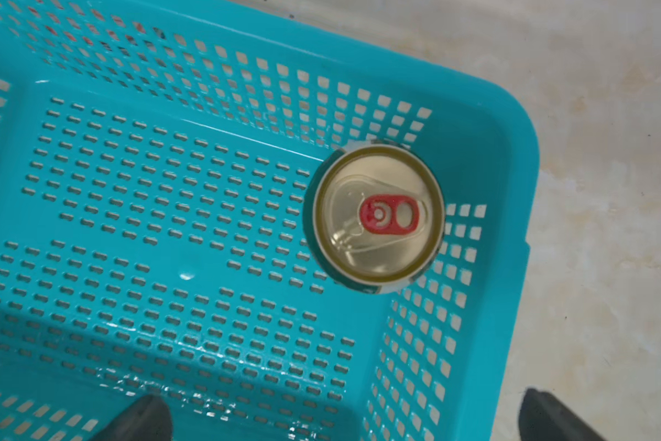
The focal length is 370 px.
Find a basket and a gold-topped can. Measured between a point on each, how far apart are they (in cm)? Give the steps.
Basket: pixel (507, 181), depth ≈ 17.1 cm
Gold-topped can: pixel (377, 217), depth ≈ 15.4 cm
Difference across the image ≈ 6.3 cm
Depth difference = 17.1 − 15.4 = 1.7 cm
Straight-line distance = √(difference across the image² + depth difference²) = √(6.3² + 1.7²) = 6.5 cm
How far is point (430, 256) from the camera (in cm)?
15.5
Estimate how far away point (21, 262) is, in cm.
25.4
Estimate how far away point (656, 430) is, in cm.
26.8
